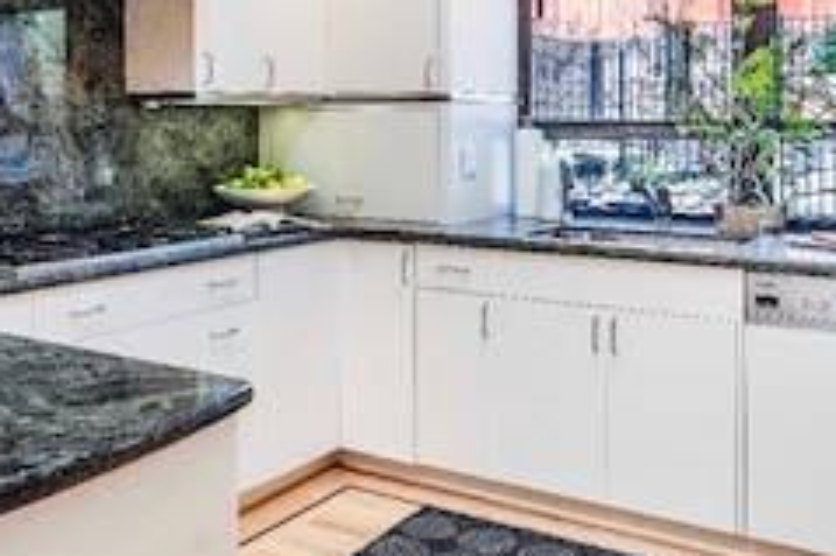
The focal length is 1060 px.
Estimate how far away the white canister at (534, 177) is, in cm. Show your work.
Edges: (535, 127), (535, 220)
Physical span ≈ 36.2 cm
Apparent span = 220 - 127 = 93 px
Depth = focal length * physical span / apparent span = 1060 * 36.2 / 93 = 412.6 cm
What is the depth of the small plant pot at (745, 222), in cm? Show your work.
Edges: (715, 221), (784, 224)
Physical span ≈ 23.2 cm
Apparent span = sqrt((784 - 715)^2 + (224 - 221)^2) = 69 px
Depth = focal length * physical span / apparent span = 1060 * 23.2 / 69 = 356.4 cm
